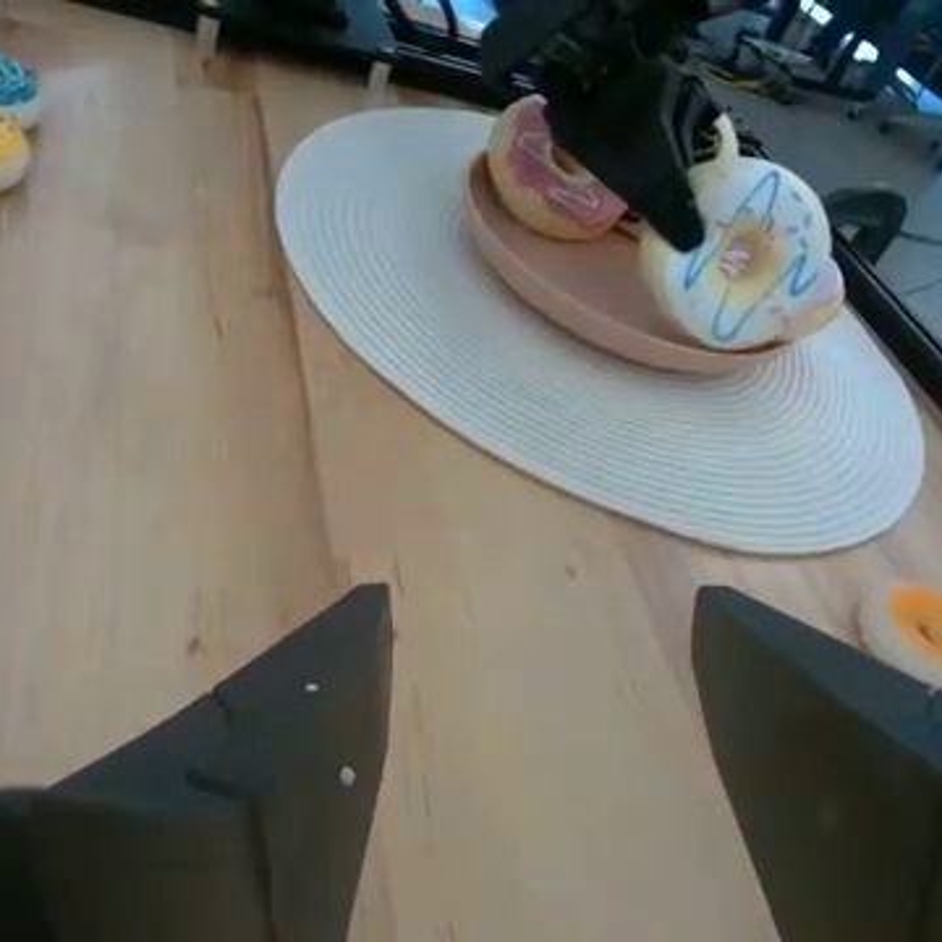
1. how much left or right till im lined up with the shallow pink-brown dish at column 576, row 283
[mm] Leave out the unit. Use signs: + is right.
+39
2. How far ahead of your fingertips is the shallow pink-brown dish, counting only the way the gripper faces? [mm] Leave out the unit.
335
